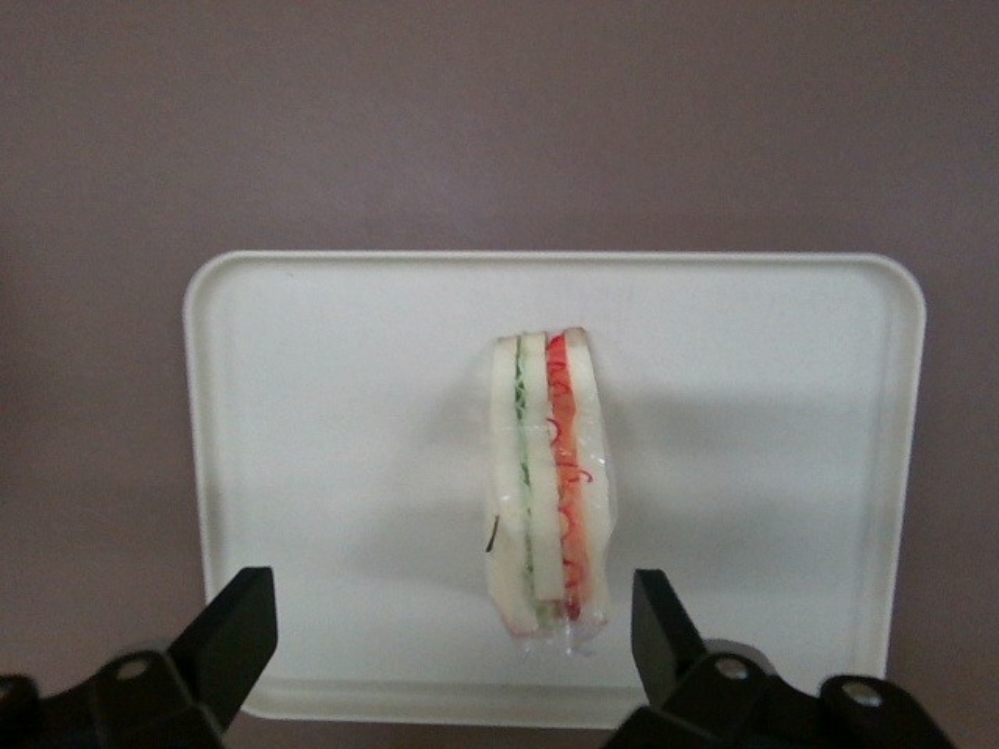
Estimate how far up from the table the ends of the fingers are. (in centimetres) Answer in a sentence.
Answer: The drop is 16.4 centimeters.
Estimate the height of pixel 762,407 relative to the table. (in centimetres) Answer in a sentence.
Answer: It's 0.0 centimeters up.
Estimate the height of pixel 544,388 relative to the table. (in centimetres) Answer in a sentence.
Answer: Its height is 2.5 centimeters.
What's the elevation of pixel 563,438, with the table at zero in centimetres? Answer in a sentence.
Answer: Its height is 3.7 centimeters.
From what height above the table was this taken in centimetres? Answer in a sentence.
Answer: It's 31.7 centimeters up.
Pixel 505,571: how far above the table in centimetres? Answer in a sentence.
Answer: It's 5.1 centimeters up.
